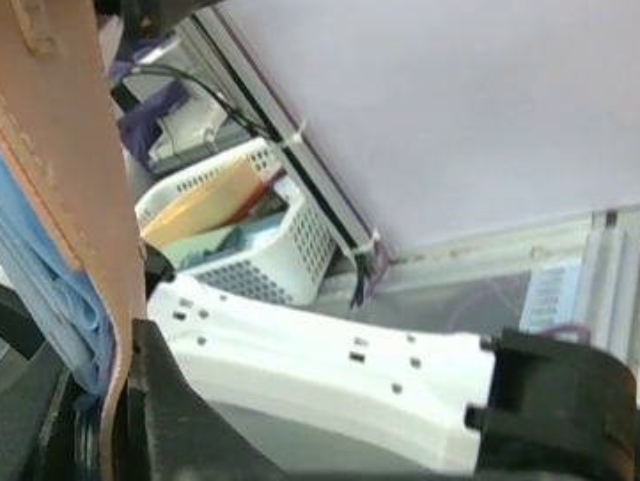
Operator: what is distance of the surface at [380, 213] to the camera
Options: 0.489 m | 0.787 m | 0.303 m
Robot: 0.787 m
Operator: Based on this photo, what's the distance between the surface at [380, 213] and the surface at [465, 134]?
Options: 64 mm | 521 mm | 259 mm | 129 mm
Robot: 129 mm
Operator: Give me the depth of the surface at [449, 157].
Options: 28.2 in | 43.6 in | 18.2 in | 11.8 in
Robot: 28.2 in
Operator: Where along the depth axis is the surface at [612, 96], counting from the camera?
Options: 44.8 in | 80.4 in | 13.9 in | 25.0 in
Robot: 25.0 in
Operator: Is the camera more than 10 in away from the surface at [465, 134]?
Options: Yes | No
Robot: Yes
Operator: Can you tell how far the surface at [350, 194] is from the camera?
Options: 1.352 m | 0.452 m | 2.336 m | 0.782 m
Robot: 0.782 m
